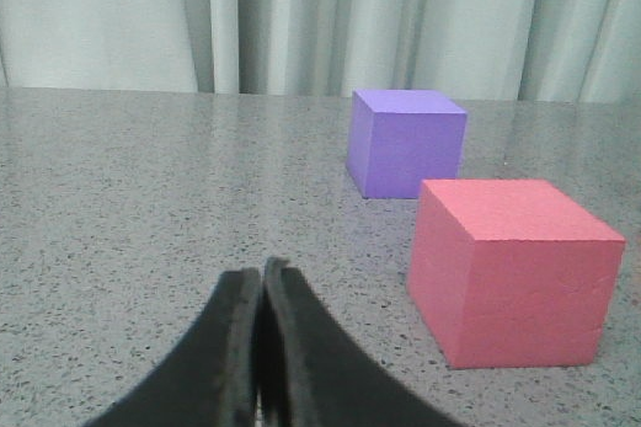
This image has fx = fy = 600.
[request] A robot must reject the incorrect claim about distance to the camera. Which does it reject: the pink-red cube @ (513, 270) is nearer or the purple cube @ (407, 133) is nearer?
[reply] the purple cube is nearer
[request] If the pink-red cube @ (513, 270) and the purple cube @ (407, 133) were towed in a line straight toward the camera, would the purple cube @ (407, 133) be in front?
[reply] no
